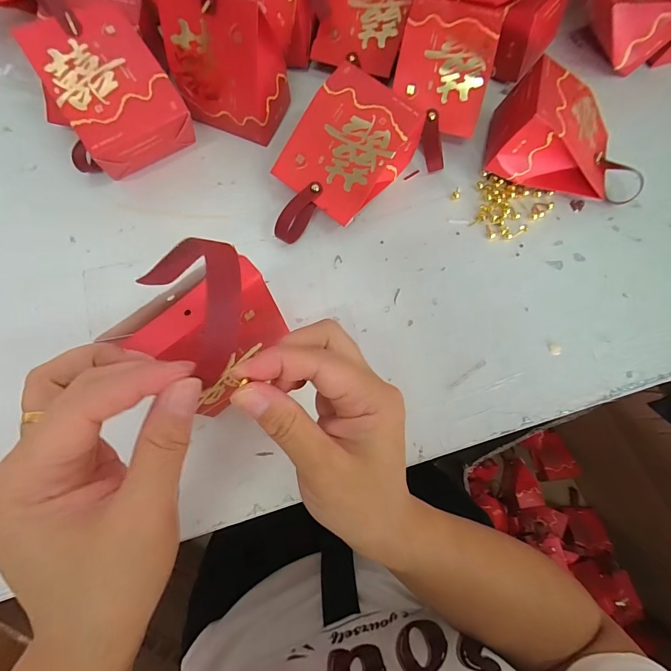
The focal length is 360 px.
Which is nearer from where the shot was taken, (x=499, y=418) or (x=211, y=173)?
(x=499, y=418)

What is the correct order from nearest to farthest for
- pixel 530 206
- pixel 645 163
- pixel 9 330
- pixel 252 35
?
pixel 252 35
pixel 9 330
pixel 530 206
pixel 645 163

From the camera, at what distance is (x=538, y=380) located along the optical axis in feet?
0.972

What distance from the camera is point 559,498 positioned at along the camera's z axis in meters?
0.964

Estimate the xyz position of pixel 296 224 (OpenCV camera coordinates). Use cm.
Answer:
(-3.4, -9.8, 31.3)

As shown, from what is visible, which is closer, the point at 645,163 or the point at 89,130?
the point at 89,130

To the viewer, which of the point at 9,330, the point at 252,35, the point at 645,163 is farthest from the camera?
the point at 645,163

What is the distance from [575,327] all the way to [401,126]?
227 millimetres

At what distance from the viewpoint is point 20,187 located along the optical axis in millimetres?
333

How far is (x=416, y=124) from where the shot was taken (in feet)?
0.990

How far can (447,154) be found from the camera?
35.9cm

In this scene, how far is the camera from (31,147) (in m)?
0.343

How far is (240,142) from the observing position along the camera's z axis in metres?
0.357

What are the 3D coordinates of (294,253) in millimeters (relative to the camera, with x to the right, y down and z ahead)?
(-37, -74, 324)

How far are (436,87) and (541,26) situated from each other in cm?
12.4

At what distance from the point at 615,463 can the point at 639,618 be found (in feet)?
1.208

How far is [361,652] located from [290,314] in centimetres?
25.0

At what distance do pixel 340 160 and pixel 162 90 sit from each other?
15.3 centimetres

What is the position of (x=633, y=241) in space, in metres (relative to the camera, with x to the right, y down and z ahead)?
(0.284, -0.090, 0.339)

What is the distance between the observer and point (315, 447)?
155mm

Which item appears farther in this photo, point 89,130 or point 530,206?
point 530,206

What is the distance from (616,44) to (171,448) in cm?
56.8

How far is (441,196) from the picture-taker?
13.63 inches
